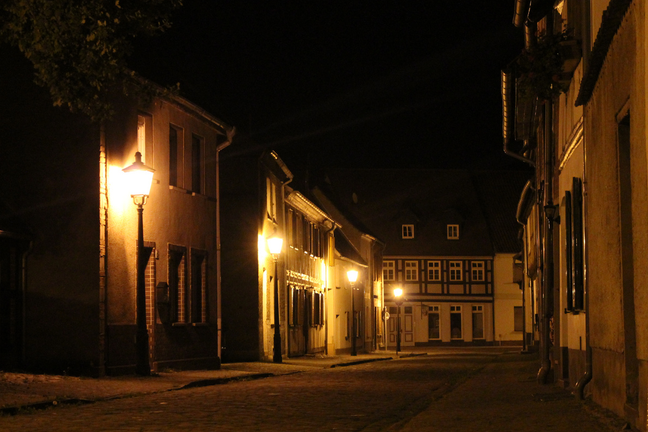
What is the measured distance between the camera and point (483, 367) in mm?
30604

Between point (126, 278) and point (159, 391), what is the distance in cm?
504

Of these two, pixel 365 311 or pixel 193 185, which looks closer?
pixel 193 185

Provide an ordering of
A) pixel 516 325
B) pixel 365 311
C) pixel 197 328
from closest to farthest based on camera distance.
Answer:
pixel 197 328
pixel 365 311
pixel 516 325

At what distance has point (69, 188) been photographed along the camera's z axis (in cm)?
2081

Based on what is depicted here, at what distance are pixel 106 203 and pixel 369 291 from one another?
135 feet

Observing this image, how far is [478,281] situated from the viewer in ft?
242

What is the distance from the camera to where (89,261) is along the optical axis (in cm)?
2057

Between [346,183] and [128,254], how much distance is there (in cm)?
5811

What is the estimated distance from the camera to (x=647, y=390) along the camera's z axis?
8.75m

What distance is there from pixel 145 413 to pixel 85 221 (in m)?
8.17

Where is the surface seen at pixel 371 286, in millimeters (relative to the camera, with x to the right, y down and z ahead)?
(2616, 3913, 62150)

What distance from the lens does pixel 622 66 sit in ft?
33.4

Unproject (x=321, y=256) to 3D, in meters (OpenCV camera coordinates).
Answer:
(-0.12, 1.71, 46.95)

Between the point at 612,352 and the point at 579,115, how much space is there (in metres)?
4.57

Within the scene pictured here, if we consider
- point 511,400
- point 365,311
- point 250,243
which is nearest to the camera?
point 511,400

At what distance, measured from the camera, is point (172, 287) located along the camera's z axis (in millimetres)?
24570

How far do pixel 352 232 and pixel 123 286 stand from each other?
37.9 meters

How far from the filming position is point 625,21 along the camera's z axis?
9.90 m

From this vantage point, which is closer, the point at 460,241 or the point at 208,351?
the point at 208,351

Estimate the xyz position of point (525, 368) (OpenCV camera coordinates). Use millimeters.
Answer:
(4890, 3706, 27087)

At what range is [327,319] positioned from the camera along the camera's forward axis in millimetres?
47819
